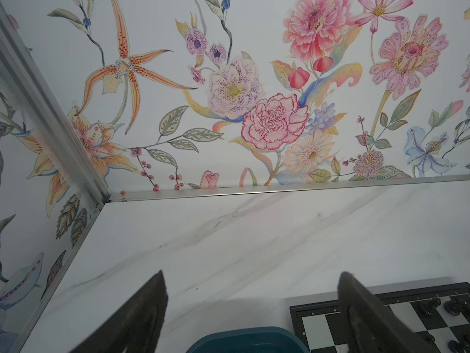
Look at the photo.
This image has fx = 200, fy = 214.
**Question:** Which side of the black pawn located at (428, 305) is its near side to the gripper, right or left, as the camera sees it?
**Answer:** Left.

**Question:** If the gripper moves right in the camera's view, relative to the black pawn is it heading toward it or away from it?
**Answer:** Toward it.

